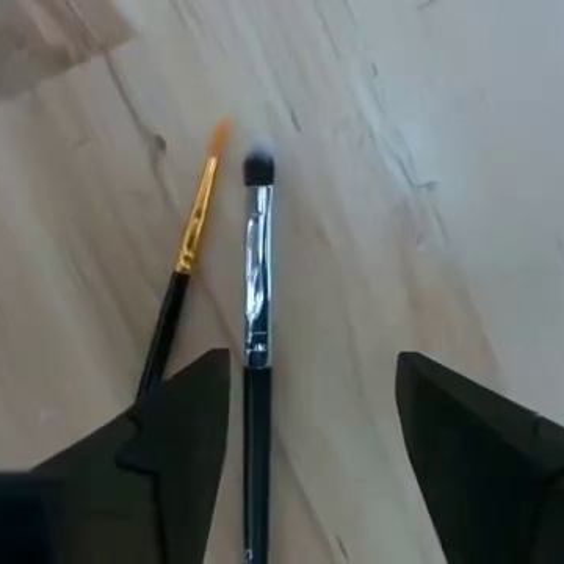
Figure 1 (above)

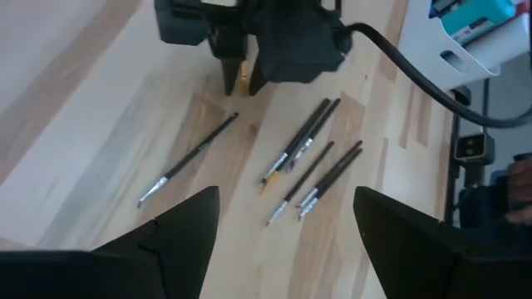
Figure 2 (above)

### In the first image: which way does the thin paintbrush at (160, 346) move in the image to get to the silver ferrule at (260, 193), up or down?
Up

